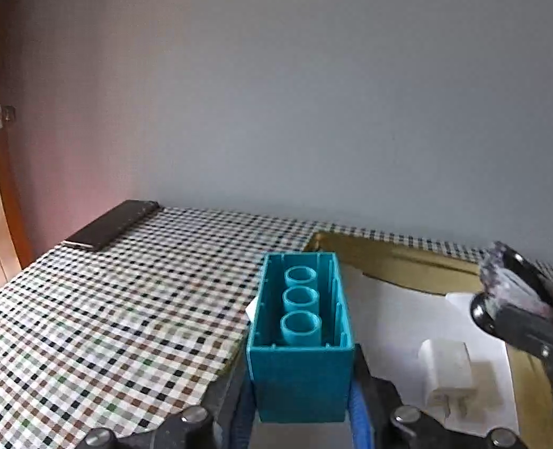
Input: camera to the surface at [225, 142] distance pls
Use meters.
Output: approx. 0.48 m
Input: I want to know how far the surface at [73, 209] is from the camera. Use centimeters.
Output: approx. 62 cm
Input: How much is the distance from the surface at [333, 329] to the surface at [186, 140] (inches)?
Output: approx. 18 in
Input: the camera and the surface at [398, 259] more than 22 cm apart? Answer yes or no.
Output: yes
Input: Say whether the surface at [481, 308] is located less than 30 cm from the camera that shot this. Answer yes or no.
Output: yes
